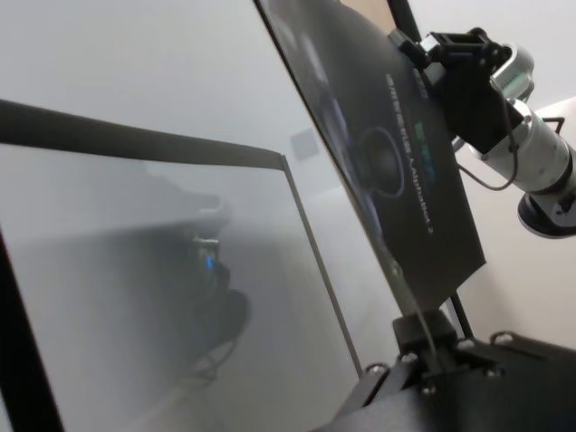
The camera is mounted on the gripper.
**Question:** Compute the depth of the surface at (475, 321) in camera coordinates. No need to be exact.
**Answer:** 1529 millimetres

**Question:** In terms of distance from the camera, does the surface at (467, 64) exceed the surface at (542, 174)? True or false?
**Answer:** false

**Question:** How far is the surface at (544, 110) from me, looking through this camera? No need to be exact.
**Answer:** 1532 millimetres

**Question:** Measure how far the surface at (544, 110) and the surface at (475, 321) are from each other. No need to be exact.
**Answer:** 620 millimetres

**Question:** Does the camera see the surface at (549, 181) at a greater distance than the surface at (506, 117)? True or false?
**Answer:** true

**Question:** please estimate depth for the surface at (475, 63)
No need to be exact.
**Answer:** 510 millimetres

